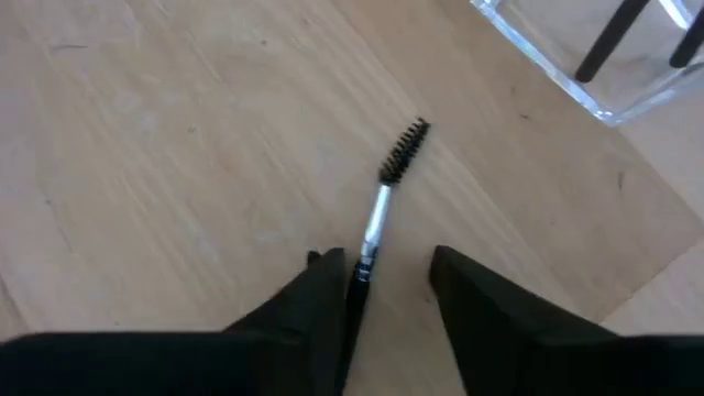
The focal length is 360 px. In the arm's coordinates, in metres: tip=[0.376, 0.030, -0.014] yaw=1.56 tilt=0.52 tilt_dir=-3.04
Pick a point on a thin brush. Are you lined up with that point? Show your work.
Thin brush: at (378, 204)
Spot straight below the gripper: (388, 260)
Error right in the image ≈ -0.003 m
Error up in the image ≈ 0.016 m
Image right, in the arm's axes = (cos(yaw), sin(yaw)) = (cos(1.56), sin(1.56)) = (0.011, 1.000)
Image up, in the arm's axes = (-sin(yaw), cos(yaw)) = (-1.000, 0.011)
Move = error right × image right + error up × image up = -0.003 × (0.011, 1.000) + 0.016 × (-1.000, 0.011) = (-0.016, -0.003) m
Target = tip + move = (0.376, 0.030) + (-0.016, -0.003) = (0.360, 0.027) m
Distance to move = √((-0.016)² + (-0.003)²) = 0.016 m
Lined up (within 0.02 m)? 0.016 < 0.02, so yes
